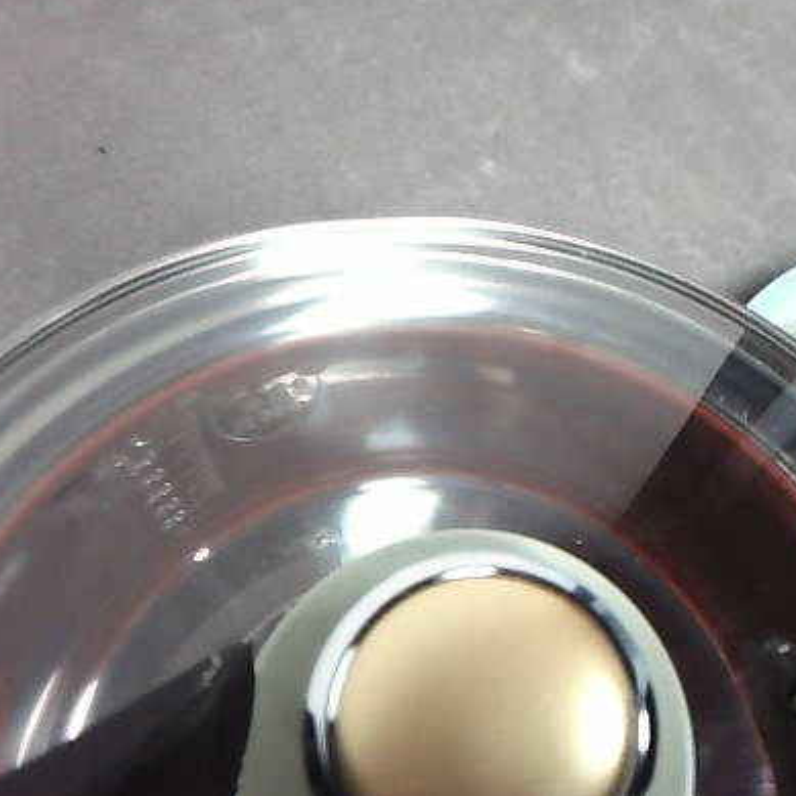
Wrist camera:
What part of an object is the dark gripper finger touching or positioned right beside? The base of the lid's knob
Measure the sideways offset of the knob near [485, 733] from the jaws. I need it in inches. 0.1 in to the left
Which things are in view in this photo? A clear lid with a gold-coloured knob, a dark gripper finger, a grey surface and part of a pale blue object are in view.
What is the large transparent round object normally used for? Covering a pot or pan
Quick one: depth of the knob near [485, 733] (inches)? 4.6 in
